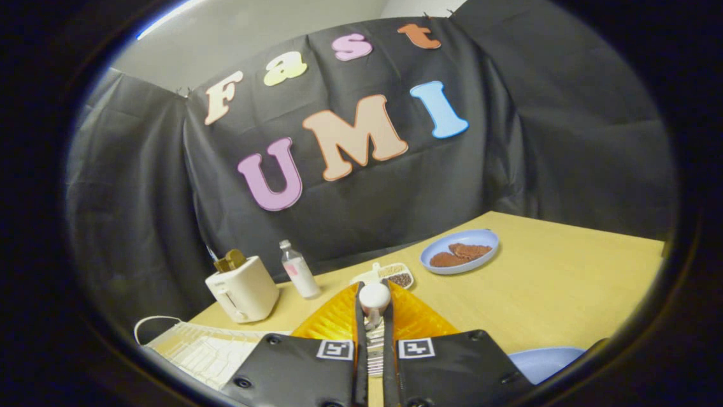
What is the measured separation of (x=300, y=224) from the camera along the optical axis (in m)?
0.846

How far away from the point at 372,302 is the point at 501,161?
2.878 feet

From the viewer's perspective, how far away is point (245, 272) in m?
0.450

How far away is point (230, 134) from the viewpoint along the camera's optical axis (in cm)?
79.9

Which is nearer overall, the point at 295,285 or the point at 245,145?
the point at 295,285

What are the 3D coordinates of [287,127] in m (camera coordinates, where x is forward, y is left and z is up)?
(0.803, 0.322, 0.368)

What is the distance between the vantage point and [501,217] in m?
0.586

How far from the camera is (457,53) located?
681 millimetres

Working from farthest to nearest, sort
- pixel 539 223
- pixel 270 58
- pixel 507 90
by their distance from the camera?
pixel 270 58 → pixel 507 90 → pixel 539 223

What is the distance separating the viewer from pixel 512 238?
42.7cm

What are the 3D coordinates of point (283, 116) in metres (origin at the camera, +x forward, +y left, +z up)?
(0.799, 0.348, 0.433)

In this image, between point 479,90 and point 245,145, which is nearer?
point 479,90

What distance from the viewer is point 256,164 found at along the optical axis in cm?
81.8

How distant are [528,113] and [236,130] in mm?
1324

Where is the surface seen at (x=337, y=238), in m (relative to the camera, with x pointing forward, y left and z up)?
(0.849, 0.101, -0.167)

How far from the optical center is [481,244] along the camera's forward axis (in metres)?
0.458

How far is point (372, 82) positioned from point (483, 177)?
656mm

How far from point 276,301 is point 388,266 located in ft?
1.180

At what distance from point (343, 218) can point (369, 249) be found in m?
0.183

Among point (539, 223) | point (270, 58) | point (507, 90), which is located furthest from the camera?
point (270, 58)

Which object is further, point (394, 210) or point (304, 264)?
point (394, 210)

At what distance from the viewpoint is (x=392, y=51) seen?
746 millimetres

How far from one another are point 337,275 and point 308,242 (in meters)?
0.284
